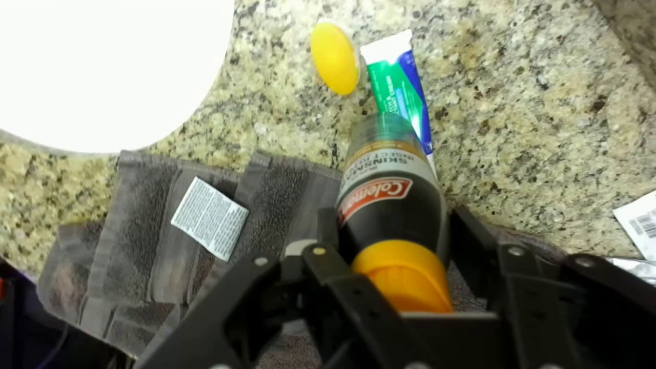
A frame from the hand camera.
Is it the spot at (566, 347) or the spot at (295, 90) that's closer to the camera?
The spot at (566, 347)
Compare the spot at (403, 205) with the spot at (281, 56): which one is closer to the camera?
The spot at (403, 205)
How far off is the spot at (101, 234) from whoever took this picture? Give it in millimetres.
Approximately 331 mm
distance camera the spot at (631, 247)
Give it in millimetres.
Approximately 323 mm
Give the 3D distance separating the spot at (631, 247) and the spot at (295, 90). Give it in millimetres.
Approximately 315 mm
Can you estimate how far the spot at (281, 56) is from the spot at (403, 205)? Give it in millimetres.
Approximately 192 mm
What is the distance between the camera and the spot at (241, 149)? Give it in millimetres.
Approximately 320 mm
